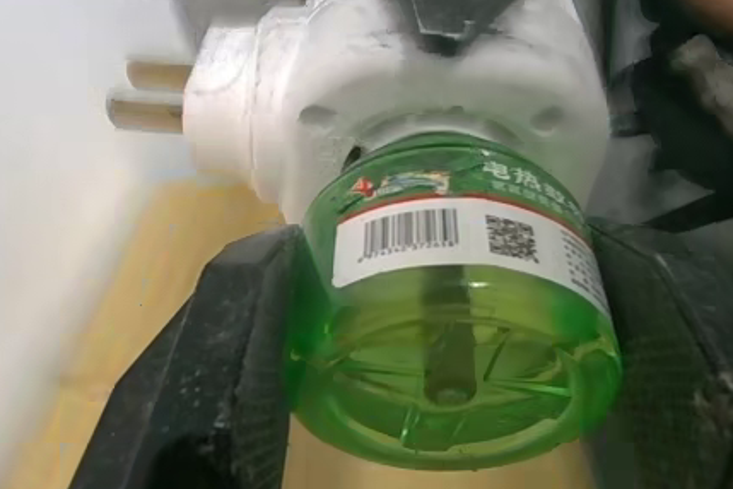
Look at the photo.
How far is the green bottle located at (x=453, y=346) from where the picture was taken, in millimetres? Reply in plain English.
Its depth is about 78 millimeters.
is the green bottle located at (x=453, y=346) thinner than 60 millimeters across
Yes.
